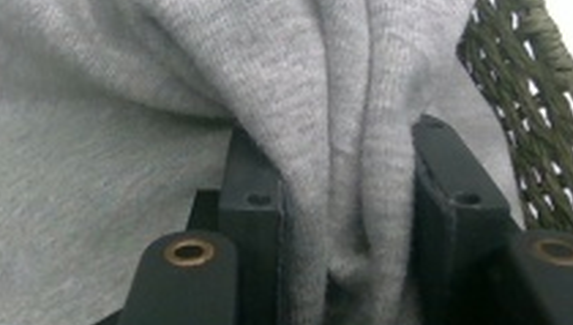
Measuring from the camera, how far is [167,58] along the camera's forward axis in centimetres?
9.2

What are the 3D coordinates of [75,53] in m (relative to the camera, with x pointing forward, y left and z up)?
(0.094, 0.034, 0.018)

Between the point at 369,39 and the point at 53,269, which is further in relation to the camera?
the point at 53,269

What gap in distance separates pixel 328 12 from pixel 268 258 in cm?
3.7

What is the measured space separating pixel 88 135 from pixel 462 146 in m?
0.069

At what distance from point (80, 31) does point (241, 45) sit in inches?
1.10

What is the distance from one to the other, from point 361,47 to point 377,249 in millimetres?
30

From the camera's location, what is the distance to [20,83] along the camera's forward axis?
110 mm

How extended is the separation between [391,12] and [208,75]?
30 mm

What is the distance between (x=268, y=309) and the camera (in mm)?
82

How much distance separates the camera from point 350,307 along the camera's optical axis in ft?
0.300

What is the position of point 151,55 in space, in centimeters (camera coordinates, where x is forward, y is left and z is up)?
(9.4, 2.2, 1.7)

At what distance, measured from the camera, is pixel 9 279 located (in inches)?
4.45

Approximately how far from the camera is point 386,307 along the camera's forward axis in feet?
0.289

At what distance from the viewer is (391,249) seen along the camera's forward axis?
88 millimetres

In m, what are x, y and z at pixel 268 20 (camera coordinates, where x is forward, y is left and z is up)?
(0.086, 0.003, 0.021)

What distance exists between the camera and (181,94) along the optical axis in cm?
9.7

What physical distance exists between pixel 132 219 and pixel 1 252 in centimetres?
2.7

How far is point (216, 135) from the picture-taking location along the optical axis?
105mm

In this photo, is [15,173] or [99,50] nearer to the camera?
[99,50]

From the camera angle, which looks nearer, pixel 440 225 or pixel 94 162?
pixel 440 225
